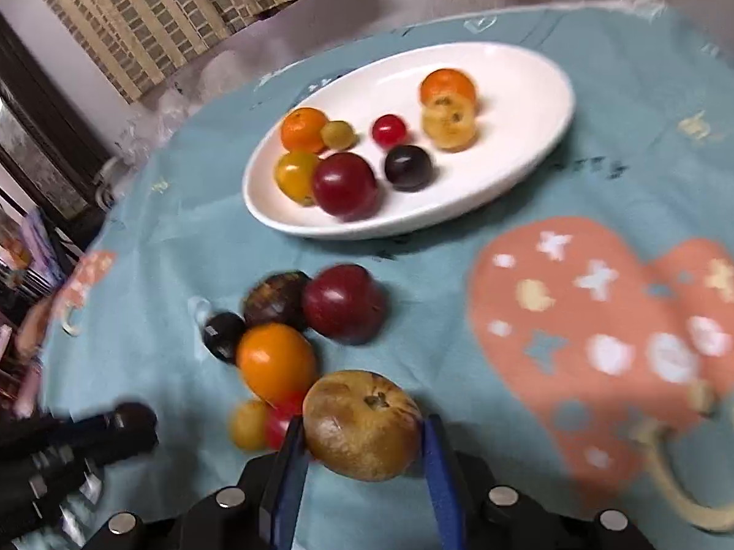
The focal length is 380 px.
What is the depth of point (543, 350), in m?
0.148
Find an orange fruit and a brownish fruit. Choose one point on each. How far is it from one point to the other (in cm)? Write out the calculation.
Orange fruit: pixel (276, 360), depth: about 17.3 cm
Brownish fruit: pixel (361, 421), depth: about 10.9 cm
Offset in the image plane: about 4.3 cm
Depth offset = 17.3 - 10.9 = 6.4 cm
Distance = sqrt(offset in the image plane^2 + depth offset^2) = sqrt(4.3^2 + 6.4^2) = 7.7 cm
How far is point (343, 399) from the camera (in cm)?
11.4
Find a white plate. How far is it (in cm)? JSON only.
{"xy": [524, 92], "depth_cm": 22.1}
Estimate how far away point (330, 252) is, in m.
0.234
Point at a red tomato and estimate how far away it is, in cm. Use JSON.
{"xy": [388, 131], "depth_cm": 24.0}
